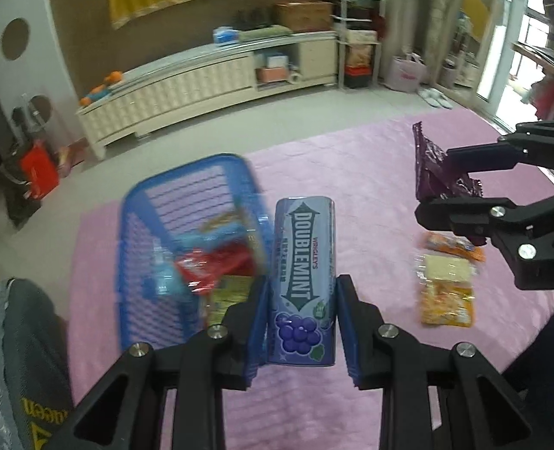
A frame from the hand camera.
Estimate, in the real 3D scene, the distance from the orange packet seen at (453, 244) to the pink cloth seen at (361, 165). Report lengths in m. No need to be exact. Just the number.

0.19

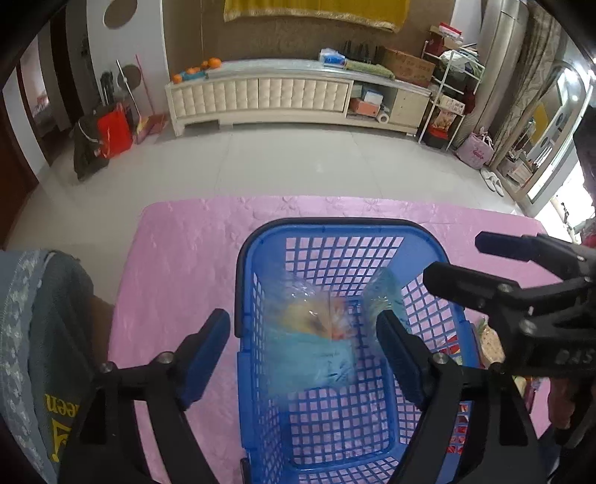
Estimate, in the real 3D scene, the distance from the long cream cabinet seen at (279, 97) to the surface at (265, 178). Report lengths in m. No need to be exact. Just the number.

0.54

